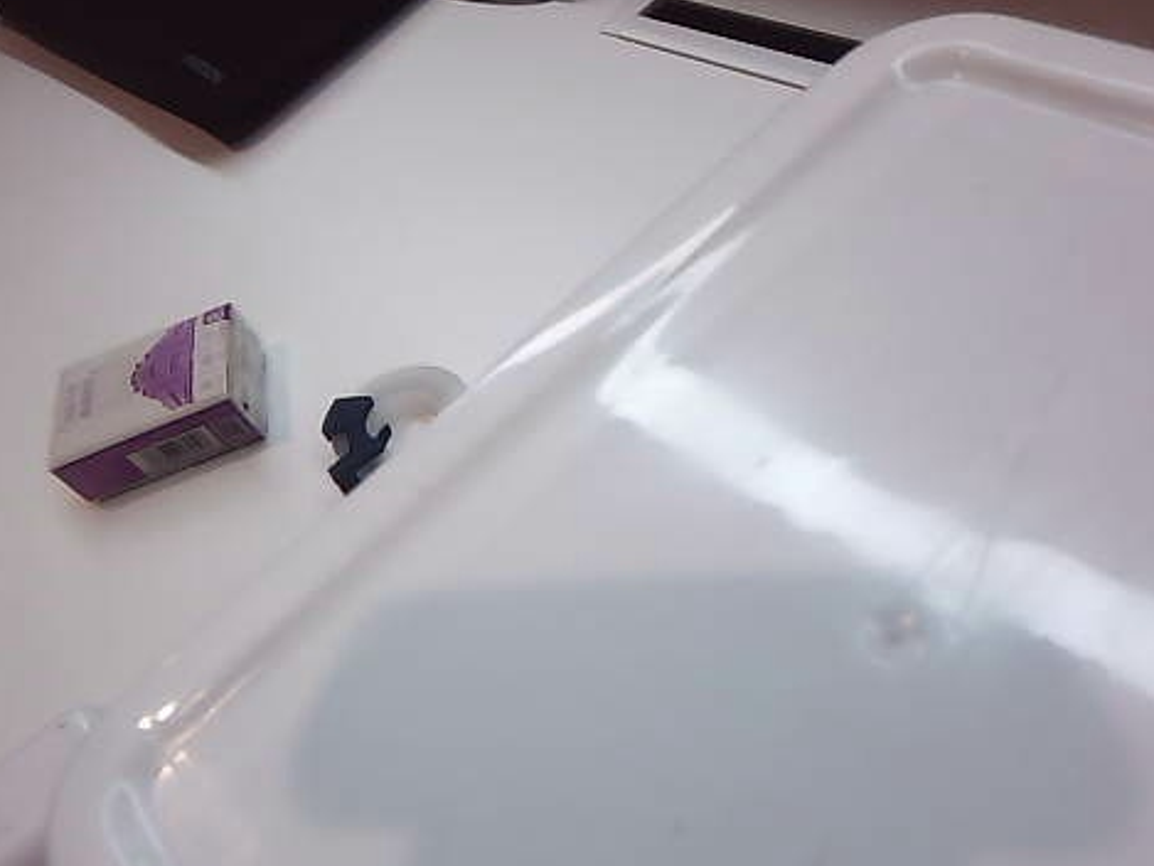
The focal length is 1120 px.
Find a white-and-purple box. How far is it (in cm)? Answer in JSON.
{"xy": [178, 397], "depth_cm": 39.3}
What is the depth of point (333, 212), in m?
0.477
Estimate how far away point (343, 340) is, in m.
0.426
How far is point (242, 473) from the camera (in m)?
0.402
